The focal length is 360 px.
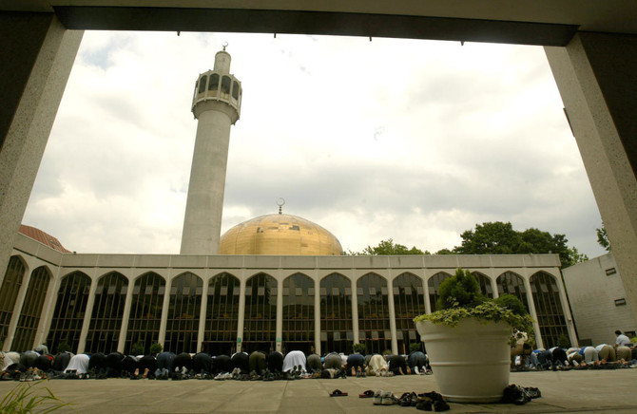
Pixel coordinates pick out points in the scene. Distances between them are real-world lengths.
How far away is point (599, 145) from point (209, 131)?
33.9 m

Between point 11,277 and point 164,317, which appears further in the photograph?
point 164,317

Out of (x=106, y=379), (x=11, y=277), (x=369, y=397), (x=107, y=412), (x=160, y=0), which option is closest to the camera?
(x=160, y=0)

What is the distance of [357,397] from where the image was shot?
5.57 meters

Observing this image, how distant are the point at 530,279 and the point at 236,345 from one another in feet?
89.3

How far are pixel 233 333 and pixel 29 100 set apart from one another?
30.5 m

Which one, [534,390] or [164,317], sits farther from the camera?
[164,317]

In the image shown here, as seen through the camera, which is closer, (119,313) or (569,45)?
(569,45)

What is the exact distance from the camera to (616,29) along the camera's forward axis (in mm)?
3734

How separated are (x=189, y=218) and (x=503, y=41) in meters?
30.9

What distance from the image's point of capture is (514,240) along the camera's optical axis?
44188mm

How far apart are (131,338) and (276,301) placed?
40.4ft

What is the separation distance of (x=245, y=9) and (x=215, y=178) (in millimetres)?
30322

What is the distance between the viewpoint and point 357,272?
33500mm

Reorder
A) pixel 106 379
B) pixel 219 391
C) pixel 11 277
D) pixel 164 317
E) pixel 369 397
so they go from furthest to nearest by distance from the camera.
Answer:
pixel 164 317
pixel 11 277
pixel 106 379
pixel 219 391
pixel 369 397

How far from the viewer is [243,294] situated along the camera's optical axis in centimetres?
3209

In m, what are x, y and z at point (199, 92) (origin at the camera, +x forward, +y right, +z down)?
(35.78, -11.75, -11.28)

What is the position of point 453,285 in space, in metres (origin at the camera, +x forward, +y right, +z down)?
(5.34, 1.98, 1.15)

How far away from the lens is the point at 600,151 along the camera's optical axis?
139 inches

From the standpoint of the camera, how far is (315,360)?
14500mm

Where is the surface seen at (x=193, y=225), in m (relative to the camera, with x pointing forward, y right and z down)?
(31.69, -10.91, 1.62)

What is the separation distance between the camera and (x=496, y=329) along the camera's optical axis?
15.1 ft

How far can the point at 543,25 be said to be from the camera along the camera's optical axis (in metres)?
3.75
